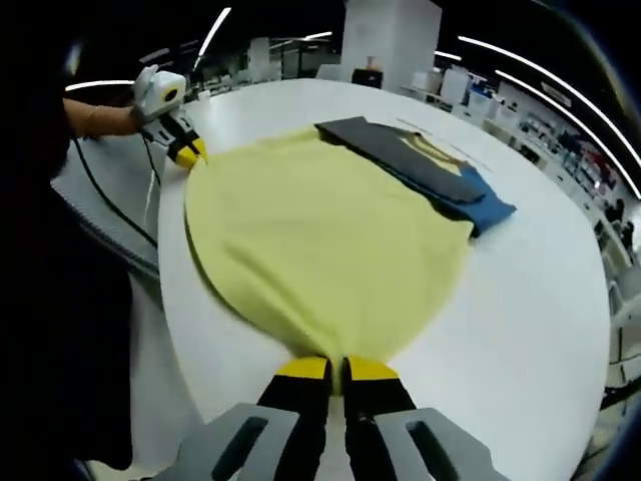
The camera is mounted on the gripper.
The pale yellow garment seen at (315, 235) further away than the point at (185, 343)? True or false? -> True
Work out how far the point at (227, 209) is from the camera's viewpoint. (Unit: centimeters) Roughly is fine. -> 20
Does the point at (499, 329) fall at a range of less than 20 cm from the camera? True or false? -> True
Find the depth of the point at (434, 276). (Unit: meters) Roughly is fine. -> 0.16
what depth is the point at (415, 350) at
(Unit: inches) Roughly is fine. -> 5
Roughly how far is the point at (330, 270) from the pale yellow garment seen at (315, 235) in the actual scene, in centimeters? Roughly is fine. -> 4
